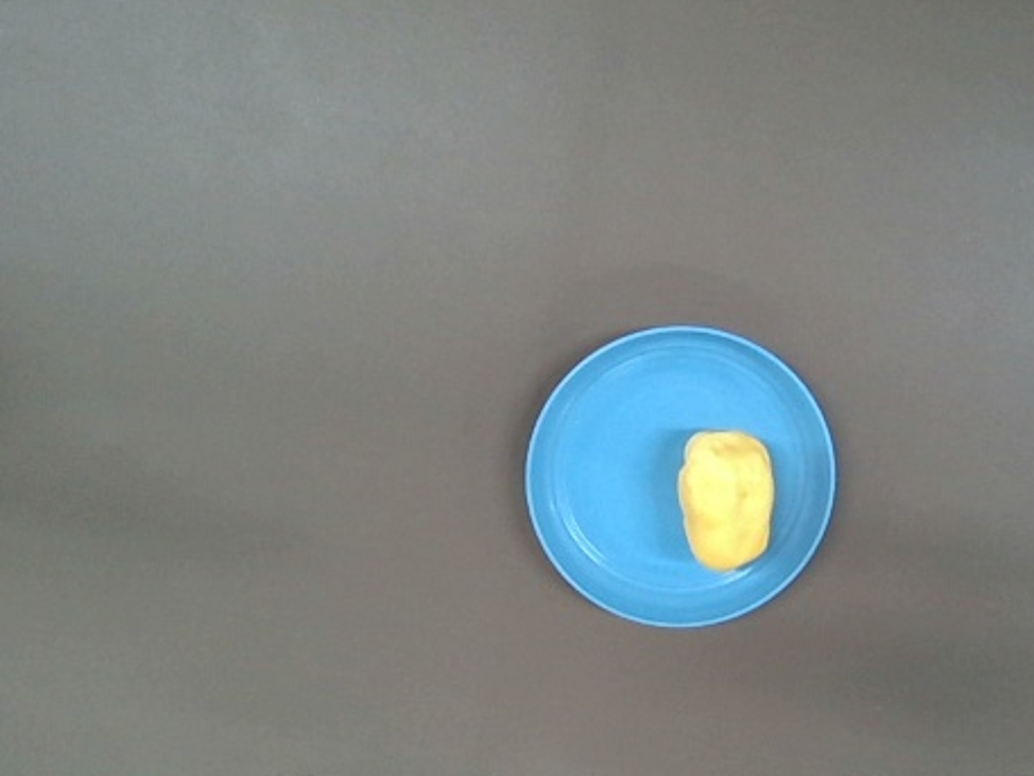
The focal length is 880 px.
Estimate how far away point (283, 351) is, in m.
0.57
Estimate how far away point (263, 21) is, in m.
0.52
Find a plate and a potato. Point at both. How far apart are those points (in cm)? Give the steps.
Plate: pixel (602, 469), depth ~ 57.5 cm
Potato: pixel (727, 496), depth ~ 52.9 cm
Difference across the image ~ 7.9 cm
Depth difference = 57.5 - 52.9 = 4.6 cm
Straight-line distance = sqrt(difference across the image**2 + depth difference**2) = sqrt(7.9**2 + 4.6**2) = 9.1 cm
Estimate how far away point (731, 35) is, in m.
0.52
